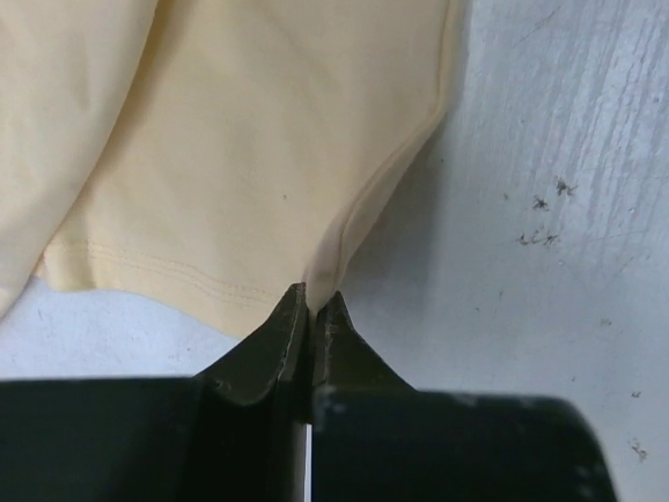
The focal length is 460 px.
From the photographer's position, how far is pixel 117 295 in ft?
0.644

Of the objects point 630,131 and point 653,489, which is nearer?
point 630,131

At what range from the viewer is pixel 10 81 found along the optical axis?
0.529 ft

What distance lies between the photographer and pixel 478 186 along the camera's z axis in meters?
0.132

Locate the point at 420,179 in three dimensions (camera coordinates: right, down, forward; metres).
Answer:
(0.026, -0.021, 0.137)

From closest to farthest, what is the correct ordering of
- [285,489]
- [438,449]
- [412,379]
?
[438,449]
[285,489]
[412,379]

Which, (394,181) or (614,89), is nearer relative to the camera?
(614,89)

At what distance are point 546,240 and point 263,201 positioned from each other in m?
0.093

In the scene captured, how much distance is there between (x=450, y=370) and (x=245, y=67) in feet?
0.406

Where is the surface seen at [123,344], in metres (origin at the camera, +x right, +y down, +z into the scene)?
(-0.097, 0.043, 0.208)

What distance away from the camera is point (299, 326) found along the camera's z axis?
106mm

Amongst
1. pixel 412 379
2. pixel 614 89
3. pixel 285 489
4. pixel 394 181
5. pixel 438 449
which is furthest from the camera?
pixel 412 379

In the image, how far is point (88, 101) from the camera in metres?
0.155

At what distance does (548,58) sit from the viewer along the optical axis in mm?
114

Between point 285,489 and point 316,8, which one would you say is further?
point 316,8

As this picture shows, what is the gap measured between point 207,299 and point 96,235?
5.6 centimetres

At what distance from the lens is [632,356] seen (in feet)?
0.462

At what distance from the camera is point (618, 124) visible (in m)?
0.116

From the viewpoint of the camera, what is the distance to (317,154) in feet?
0.483

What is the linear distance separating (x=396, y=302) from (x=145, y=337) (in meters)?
0.116

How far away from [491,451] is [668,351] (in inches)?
5.53

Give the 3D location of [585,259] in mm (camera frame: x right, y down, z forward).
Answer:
(73, 3, 132)
